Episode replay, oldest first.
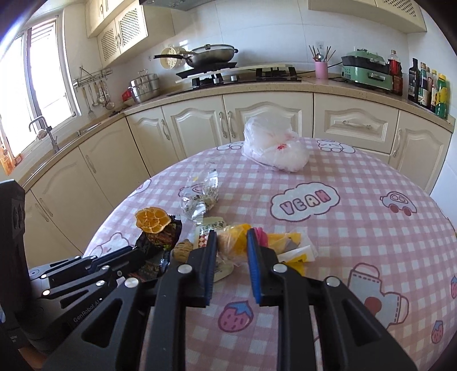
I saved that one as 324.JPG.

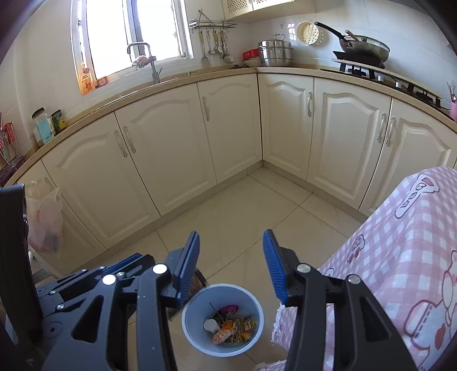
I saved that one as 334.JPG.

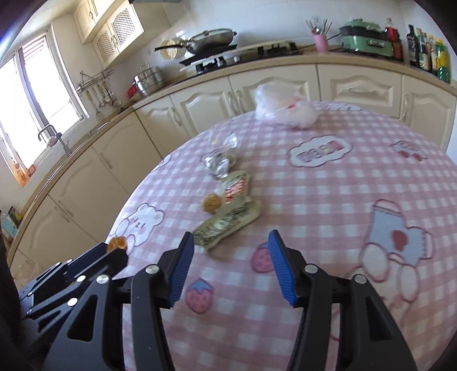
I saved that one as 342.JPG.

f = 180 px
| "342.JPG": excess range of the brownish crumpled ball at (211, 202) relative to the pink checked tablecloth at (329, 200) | 2.8cm. |
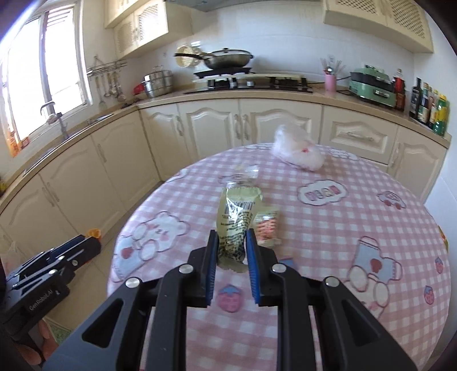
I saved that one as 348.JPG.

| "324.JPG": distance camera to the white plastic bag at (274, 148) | 24.4cm. |
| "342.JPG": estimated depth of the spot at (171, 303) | 6.5cm. |
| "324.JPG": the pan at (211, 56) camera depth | 79.8cm. |
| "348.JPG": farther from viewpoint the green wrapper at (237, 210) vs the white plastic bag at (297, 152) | The white plastic bag. |
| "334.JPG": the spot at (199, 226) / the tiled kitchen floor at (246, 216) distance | 28.5cm. |
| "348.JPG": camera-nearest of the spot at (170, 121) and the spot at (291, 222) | The spot at (291, 222). |
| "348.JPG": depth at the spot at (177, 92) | 115.0cm. |
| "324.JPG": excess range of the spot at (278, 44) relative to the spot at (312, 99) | 26.6cm. |
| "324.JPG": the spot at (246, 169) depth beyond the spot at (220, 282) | 13.2cm. |
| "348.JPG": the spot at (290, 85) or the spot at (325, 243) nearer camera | The spot at (325, 243). |
